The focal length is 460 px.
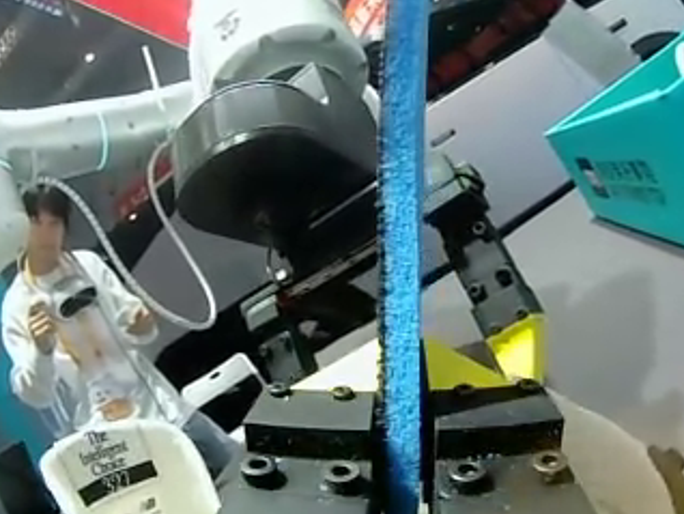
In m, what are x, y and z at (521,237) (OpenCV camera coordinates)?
(0.317, -0.028, 0.767)

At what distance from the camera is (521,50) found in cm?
224.5

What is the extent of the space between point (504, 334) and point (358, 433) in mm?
93

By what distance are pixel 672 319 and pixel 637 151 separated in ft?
0.453

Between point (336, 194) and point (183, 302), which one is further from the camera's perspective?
point (183, 302)

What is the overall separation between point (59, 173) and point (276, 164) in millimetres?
494

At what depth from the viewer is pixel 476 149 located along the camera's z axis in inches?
94.35

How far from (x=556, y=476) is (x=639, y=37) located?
2.915m

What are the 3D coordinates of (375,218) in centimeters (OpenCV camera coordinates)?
(1.4, -1.7, 19.7)

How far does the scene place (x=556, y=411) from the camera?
0.260ft

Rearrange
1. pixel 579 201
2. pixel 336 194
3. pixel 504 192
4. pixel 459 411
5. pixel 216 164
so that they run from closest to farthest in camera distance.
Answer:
1. pixel 459 411
2. pixel 216 164
3. pixel 336 194
4. pixel 579 201
5. pixel 504 192

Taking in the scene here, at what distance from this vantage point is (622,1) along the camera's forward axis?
2.033 metres

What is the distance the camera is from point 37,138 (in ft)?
1.515

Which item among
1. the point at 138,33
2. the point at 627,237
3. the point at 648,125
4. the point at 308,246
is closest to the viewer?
the point at 308,246

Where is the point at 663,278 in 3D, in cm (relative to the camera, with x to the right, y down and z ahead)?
(26.3, 2.9, 31.2)

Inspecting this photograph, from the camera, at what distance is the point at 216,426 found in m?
1.325

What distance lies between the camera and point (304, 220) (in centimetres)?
20.1

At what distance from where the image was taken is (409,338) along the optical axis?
84 mm

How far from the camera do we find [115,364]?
126.4cm

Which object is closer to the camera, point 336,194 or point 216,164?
point 216,164

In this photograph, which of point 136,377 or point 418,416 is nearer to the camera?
point 418,416

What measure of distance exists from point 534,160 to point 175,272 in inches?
90.67
